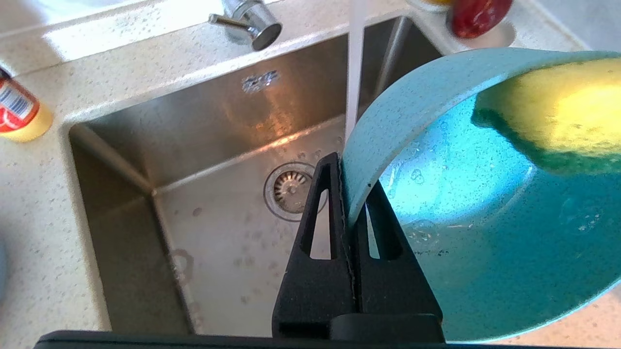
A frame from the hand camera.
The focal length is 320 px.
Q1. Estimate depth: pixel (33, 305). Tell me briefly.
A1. 0.289 m.

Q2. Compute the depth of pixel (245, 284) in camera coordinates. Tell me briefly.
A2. Estimated at 0.518 m.

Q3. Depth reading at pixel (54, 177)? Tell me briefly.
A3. Close to 0.347 m.

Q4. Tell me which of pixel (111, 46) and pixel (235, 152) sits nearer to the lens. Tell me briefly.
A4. Pixel (111, 46) is the nearer one.

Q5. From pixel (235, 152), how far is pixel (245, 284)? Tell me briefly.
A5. My estimate is 0.227 m.

